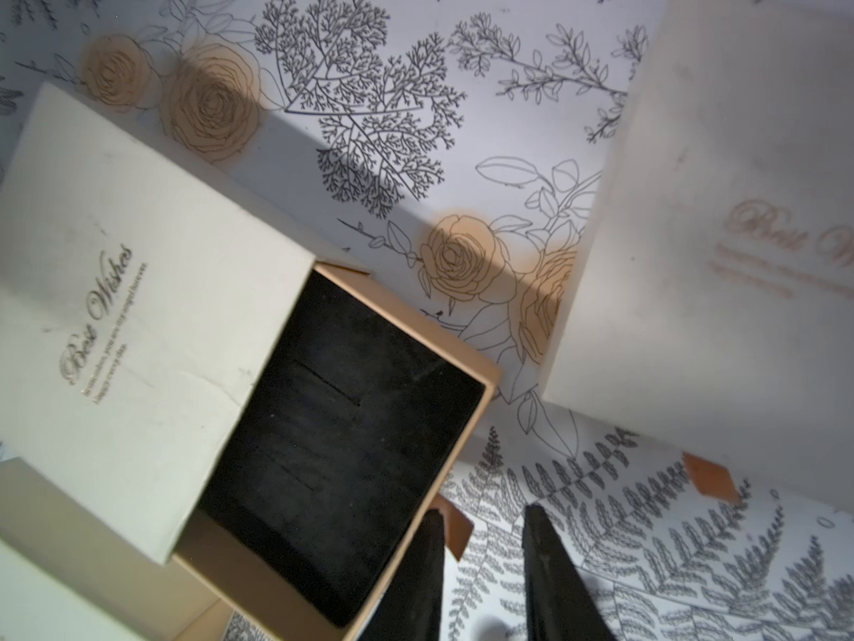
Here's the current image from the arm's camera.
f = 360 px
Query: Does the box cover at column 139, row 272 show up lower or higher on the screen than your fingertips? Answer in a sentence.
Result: The box cover at column 139, row 272 is higher in the frame.
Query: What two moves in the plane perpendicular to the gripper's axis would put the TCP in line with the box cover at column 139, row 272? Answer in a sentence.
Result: Go 95 mm left and 55 mm up.
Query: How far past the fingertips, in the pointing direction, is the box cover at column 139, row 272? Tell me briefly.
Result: 31 mm from the fingertips.
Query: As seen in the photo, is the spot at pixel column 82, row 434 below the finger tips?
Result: No.
